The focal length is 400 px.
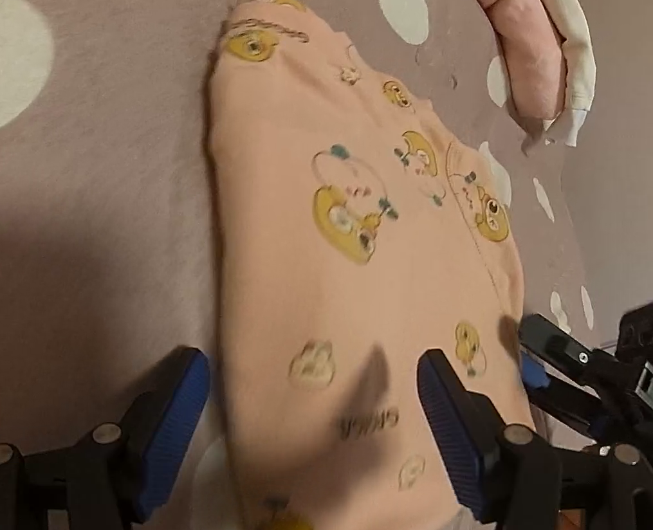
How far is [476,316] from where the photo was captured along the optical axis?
18.7cm

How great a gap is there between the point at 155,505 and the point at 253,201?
0.091 m

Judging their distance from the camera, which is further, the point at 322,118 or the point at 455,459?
the point at 322,118

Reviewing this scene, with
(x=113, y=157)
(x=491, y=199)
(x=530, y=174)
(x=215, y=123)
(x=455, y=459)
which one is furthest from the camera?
(x=530, y=174)

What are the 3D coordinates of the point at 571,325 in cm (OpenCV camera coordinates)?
(31.2, 7.9, 43.2)

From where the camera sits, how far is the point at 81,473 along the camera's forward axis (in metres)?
0.058

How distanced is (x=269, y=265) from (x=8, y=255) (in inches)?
3.07

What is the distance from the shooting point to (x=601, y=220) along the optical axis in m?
0.885

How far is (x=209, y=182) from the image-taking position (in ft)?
0.441

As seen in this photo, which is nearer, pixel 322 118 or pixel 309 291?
pixel 309 291

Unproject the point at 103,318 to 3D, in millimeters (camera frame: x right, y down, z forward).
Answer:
(-61, 15, 97)

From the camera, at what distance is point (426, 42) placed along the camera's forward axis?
32.9 centimetres

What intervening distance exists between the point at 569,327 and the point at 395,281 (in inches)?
15.51

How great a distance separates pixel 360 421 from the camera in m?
0.121

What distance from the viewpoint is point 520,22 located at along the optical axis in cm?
36.6

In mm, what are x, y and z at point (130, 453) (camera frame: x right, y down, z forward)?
(-40, 39, 67)

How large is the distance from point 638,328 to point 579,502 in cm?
22.7

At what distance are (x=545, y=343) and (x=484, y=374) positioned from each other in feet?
0.140

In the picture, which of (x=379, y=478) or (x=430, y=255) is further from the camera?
(x=430, y=255)

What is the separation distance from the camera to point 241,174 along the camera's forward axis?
125mm

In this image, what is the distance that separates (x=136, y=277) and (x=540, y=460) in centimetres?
11.4

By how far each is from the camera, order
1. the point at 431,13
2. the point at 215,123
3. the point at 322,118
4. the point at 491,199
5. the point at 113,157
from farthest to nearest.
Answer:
the point at 431,13 → the point at 491,199 → the point at 322,118 → the point at 215,123 → the point at 113,157

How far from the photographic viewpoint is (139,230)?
112 mm
